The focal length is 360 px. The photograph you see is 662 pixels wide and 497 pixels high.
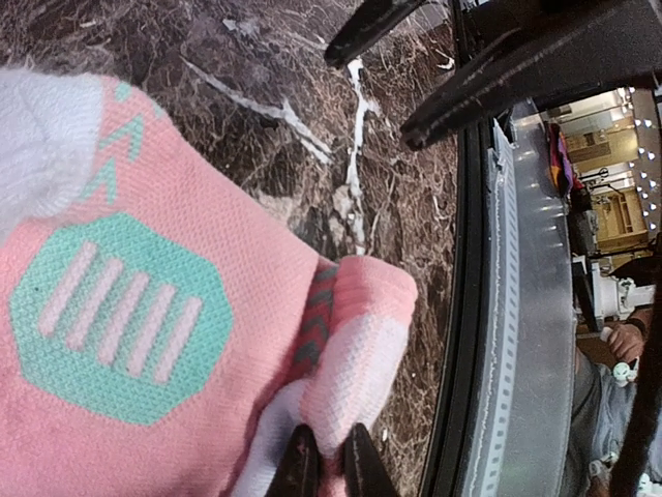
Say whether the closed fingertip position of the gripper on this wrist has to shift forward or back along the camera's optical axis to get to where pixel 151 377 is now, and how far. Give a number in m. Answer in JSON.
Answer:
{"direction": "back", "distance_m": 0.019}

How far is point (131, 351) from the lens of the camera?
0.069 meters

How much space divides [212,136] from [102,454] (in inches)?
3.81

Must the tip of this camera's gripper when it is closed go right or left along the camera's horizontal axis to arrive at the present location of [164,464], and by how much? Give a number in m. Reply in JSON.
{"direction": "left", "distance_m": 0.040}

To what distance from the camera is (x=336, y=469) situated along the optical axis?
0.249ft

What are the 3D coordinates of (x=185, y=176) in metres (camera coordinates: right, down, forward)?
(-0.034, -0.018, 0.084)

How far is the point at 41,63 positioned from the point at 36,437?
0.096m

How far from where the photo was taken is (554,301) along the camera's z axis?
41.2 centimetres

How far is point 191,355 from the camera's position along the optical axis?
0.079 metres

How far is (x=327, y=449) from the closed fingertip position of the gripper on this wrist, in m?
0.013

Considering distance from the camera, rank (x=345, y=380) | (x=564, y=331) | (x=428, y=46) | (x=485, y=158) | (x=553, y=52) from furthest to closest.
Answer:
(x=564, y=331)
(x=485, y=158)
(x=428, y=46)
(x=345, y=380)
(x=553, y=52)

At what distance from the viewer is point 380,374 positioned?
93mm

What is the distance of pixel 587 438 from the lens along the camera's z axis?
0.590 metres

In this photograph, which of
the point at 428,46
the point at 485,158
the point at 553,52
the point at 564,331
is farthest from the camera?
the point at 564,331

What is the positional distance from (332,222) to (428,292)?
0.075 metres

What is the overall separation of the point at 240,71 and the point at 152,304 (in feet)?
0.303

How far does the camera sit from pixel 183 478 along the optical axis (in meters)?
0.073

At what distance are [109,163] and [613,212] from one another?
473.8cm

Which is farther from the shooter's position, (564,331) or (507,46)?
(564,331)

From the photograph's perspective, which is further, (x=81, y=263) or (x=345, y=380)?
(x=345, y=380)

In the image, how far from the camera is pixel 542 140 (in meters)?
0.585

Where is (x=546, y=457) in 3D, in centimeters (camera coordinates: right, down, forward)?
(28.9, 26.6, 34.1)

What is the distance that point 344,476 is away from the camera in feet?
0.226

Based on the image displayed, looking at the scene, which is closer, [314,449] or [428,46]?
[314,449]

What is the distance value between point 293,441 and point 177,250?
0.176 ft

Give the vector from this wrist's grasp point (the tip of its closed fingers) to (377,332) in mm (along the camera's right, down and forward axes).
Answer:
(13, -29, 5)

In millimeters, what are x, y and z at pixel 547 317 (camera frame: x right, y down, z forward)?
(272, 81, 365)
